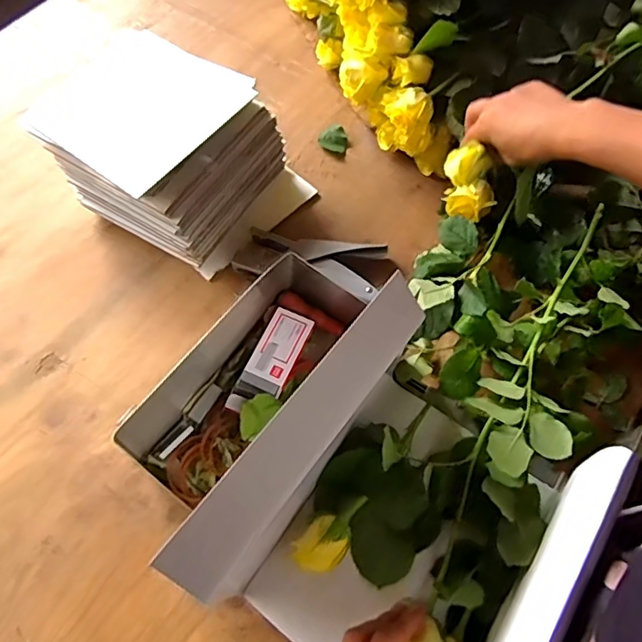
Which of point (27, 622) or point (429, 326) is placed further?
point (429, 326)

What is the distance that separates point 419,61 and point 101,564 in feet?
1.792

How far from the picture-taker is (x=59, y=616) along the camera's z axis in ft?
1.463

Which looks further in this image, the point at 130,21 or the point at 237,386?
the point at 130,21

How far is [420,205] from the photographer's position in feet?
1.962

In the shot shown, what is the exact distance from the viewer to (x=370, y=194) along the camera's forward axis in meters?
0.608

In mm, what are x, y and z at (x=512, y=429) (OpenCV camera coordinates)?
(141, 77, 411)

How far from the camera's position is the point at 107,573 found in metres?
0.460

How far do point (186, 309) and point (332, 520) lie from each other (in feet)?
0.808

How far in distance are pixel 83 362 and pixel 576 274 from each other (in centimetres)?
47.0

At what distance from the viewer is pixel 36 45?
2.467 ft

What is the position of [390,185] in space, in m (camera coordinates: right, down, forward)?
(0.078, -0.154, 0.610)

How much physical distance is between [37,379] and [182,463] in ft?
0.561

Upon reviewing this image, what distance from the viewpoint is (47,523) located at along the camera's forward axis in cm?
47.4

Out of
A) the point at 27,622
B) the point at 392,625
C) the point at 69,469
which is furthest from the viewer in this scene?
the point at 69,469

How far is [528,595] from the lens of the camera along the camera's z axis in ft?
1.179

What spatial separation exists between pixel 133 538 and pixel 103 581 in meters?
0.037

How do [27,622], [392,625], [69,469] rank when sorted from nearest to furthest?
[392,625] → [27,622] → [69,469]

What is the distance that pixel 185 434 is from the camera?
0.485 meters

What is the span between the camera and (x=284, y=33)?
72.8 centimetres

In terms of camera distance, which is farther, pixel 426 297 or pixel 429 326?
pixel 429 326

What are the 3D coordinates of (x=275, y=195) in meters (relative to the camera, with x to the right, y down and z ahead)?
(-0.050, -0.141, 0.610)

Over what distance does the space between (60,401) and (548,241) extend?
1.612ft
